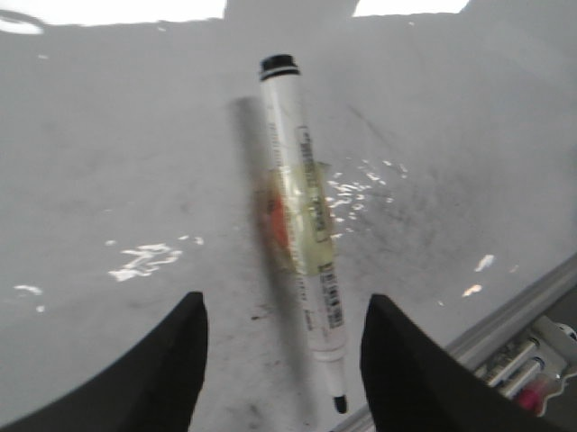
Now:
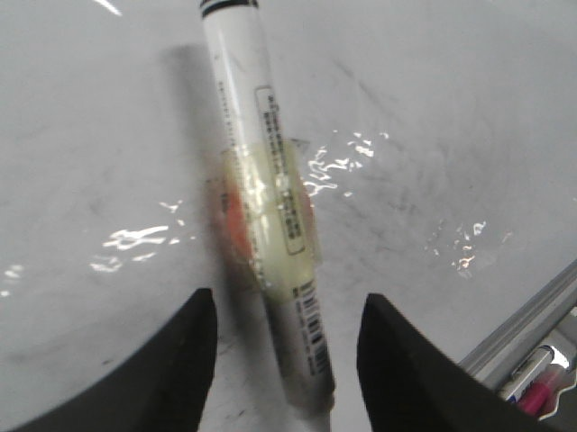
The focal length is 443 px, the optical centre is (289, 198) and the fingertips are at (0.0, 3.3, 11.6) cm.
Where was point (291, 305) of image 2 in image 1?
[317, 277]
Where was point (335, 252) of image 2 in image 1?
[347, 249]
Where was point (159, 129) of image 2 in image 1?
[224, 155]
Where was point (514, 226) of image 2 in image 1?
[494, 237]
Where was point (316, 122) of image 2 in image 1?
[335, 151]
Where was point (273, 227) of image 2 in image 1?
[306, 222]
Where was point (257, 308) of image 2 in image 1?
[291, 284]
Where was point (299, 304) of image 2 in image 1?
[323, 277]
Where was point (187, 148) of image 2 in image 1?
[243, 168]
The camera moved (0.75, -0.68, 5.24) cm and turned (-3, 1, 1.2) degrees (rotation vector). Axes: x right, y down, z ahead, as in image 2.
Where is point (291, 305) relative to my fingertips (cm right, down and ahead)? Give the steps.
In image 1: (317, 277)
Lens distortion: small
Corrected for the turn = (317, 277) rotated by (3, -1, -1.2) degrees = (310, 253)
Shift in y = 253 - 305 = -52 px
Pixels from centre = 253 - 198 = 55 px
Depth = (focal length * move down - pixels from centre * move ahead) / shift = (443 * (-0.68) - 55 * 5.24) / (-52) = (-301.24 - 288.2) / (-52) = -589.44 / (-52) = 11.3 cm
Right of the camera = (x - centre x) * depth / focal length = (291 - 289) * 11.3 / 443 = 0.1 cm
Down from the camera = (y - centre y) * depth / focal length = (305 - 198) * 11.3 / 443 = 2.7 cm
Offset = (right, down, depth) - fingertips = (0.1, 2.7, 11.3) - (0.0, 3.3, 11.6) = (0.1, -0.6, -0.3) cm
Between the fingers? yes
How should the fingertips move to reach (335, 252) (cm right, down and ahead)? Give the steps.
In image 1: (347, 249)
Lens distortion: small
Corrected for the turn = (347, 249) rotated by (3, -1, -1.2) degrees = (340, 224)
Shift in y = 224 - 252 = -28 px
Pixels from centre = 224 - 198 = 26 px
Depth = (focal length * move down - pixels from centre * move ahead) / shift = (443 * (-0.68) - 26 * 5.24) / (-28) = (-301.24 - 136.24) / (-28) = -437.48 / (-28) = 15.6 cm
Right of the camera = (x - centre x) * depth / focal length = (335 - 289) * 15.6 / 443 = 1.6 cm
Down from the camera = (y - centre y) * depth / focal length = (252 - 198) * 15.6 / 443 = 1.9 cm
Offset = (right, down, depth) - fingertips = (1.6, 1.9, 15.6) - (0.0, 3.3, 11.6) = (1.6, -1.4, 4.0) cm
Between the fingers? no
